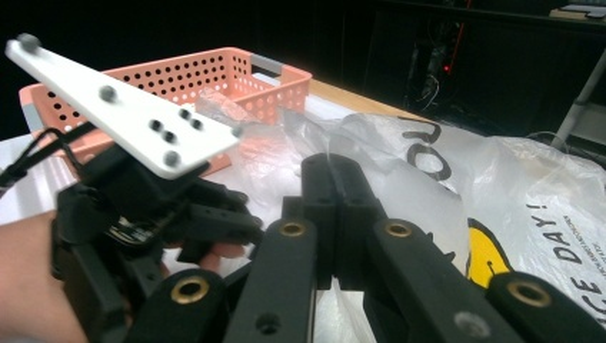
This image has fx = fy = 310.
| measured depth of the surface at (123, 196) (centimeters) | 14.5 |
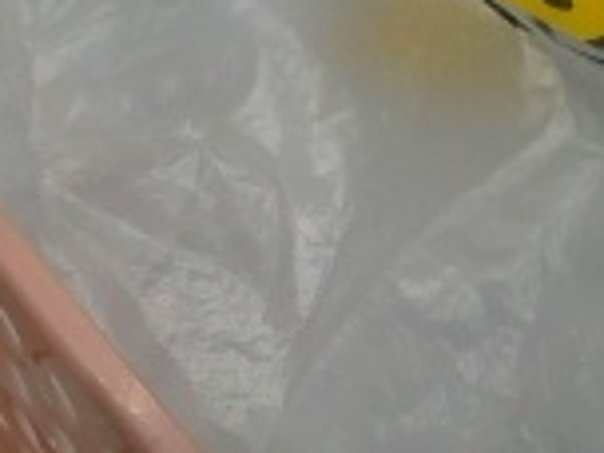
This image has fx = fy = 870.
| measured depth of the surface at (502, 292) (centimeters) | 23.0 |
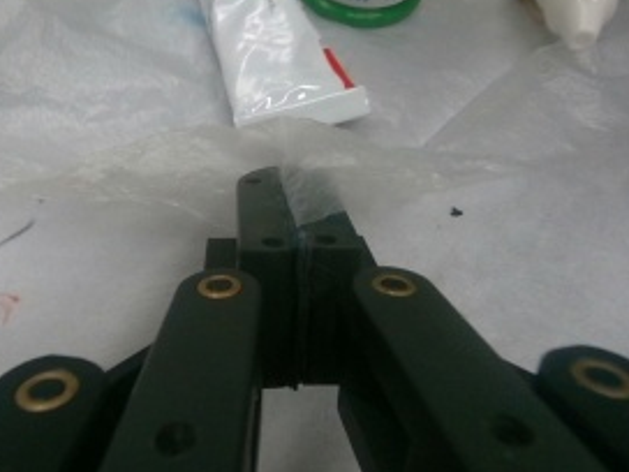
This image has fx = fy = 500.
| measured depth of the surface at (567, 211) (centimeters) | 12.9 |
